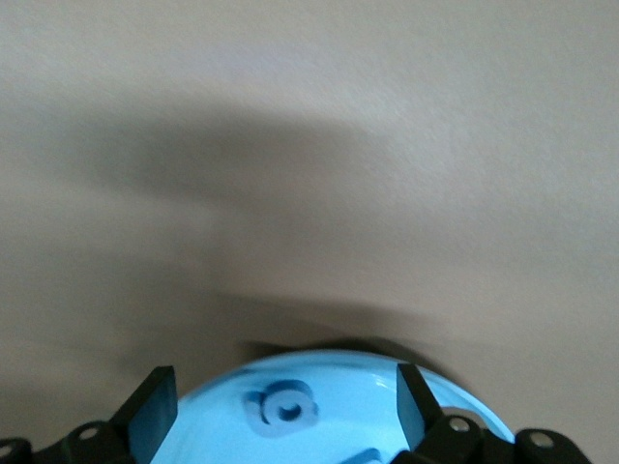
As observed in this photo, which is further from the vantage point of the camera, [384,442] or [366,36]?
[384,442]

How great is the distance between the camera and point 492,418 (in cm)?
16.0

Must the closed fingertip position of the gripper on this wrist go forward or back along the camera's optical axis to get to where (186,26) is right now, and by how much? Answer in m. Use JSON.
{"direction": "back", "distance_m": 0.019}

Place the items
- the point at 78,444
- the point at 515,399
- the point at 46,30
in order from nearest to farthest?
the point at 78,444 < the point at 46,30 < the point at 515,399

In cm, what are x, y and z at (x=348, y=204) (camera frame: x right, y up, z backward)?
(1.6, 1.3, -16.2)

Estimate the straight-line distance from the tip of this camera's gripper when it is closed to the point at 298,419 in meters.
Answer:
0.03

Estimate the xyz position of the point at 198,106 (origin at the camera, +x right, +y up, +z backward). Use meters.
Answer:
(-0.046, 0.052, -0.152)

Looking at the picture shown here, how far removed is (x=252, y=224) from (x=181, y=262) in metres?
0.04

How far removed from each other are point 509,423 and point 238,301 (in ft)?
0.49

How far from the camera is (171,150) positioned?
6.16 inches

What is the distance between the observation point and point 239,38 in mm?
146

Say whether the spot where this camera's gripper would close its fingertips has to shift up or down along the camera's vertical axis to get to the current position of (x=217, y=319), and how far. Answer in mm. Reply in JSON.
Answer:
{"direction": "up", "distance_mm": 20}

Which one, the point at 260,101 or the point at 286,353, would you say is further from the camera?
the point at 286,353

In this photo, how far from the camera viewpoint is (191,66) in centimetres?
14.8

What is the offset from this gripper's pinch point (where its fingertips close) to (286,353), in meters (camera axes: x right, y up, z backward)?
(-0.001, 0.002, -0.015)

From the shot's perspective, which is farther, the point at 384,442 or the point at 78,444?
the point at 384,442

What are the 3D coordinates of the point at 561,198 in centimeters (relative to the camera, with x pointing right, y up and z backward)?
(10.8, 1.5, -16.1)

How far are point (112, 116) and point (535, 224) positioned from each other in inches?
7.33

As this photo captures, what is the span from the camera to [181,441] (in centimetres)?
17.7

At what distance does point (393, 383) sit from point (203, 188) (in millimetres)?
124

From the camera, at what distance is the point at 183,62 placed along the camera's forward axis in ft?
0.48

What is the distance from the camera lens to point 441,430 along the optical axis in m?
0.10

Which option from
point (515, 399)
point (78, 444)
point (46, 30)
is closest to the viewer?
point (78, 444)

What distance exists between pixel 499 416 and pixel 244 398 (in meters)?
0.13

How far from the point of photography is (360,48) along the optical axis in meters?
0.15

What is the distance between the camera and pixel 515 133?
0.15m

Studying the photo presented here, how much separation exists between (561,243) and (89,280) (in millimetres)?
214
